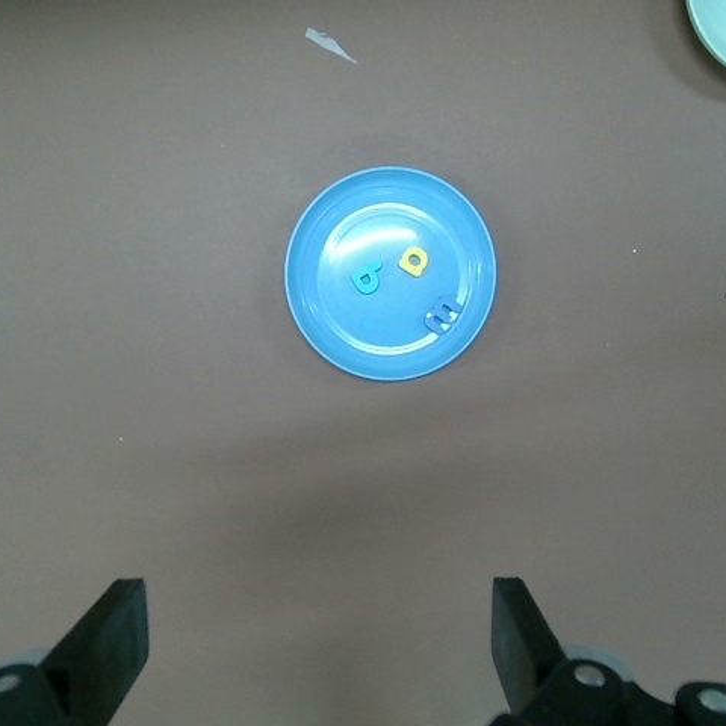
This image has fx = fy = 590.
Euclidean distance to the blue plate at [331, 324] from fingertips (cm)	41.5
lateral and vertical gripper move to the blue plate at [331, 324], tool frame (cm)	left by 1.6, then up by 7.0
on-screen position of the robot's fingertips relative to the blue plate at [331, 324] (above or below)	below
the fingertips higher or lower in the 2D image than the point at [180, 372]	lower
